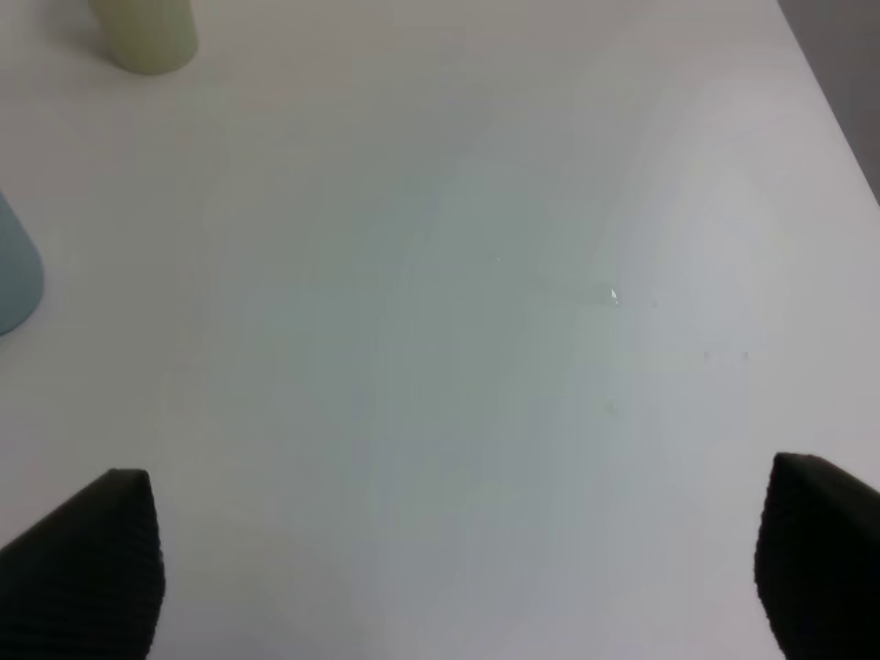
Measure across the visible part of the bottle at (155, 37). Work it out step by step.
Actual span ≈ 5.3 cm
Opposite edges: (106, 37), (195, 37)
Span in the image = 195 − 106 = 89 px
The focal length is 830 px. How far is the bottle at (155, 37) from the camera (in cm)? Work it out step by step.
Distance from the camera = focal length × actual span ÷ span in the image = 830 × 5.3 ÷ 89 = 49.4 cm
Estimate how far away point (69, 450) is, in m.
0.381
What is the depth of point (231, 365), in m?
0.407
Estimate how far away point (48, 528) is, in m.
0.097
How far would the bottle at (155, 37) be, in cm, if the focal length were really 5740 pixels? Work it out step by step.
Distance from the camera = focal length × actual span ÷ span in the image = 5740 × 5.3 ÷ 89 = 341.8 cm
